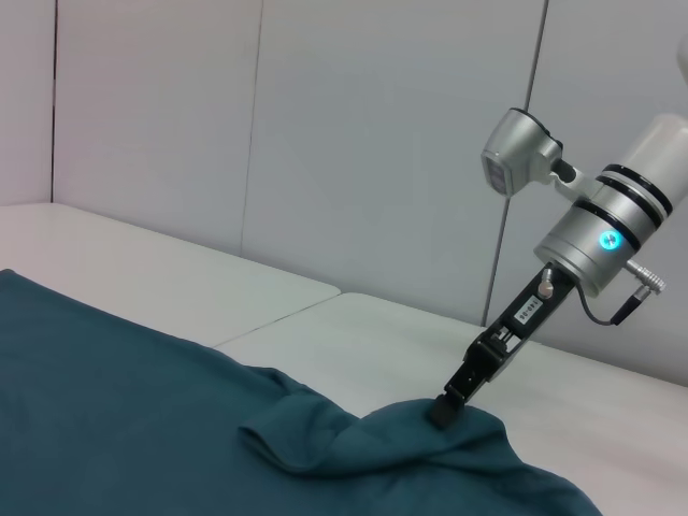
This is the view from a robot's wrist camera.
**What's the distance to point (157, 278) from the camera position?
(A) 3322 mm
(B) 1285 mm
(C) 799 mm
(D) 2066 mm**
C

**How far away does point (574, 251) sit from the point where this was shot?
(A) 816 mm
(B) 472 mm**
B

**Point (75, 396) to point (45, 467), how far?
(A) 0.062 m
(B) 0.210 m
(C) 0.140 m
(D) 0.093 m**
D

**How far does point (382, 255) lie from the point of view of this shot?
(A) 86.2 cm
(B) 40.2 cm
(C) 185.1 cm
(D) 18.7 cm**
A

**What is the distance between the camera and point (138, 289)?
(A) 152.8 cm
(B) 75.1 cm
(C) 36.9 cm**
B

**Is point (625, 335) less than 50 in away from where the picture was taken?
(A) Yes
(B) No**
A

